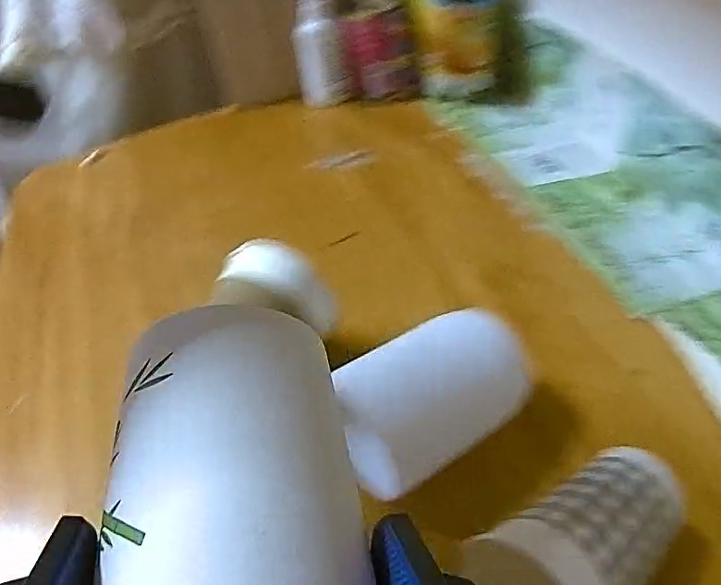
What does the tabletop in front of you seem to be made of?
It seems to be made of wood with an orange-brown finish.
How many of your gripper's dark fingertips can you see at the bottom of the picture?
Two dark fingertips are visible.
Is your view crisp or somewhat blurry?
It is somewhat blurry, especially toward the background.
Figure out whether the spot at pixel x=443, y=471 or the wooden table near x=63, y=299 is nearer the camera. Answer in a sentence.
For the wooden table near x=63, y=299 versus the spot at pixel x=443, y=471, closer to the camera is the spot at pixel x=443, y=471.
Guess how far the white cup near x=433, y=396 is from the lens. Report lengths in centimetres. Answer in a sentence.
The distance between the lens and the white cup near x=433, y=396 is 23.8cm.
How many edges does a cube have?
Twelve edges
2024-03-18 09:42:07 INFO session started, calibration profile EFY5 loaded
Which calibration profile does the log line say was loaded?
Profile EFY5
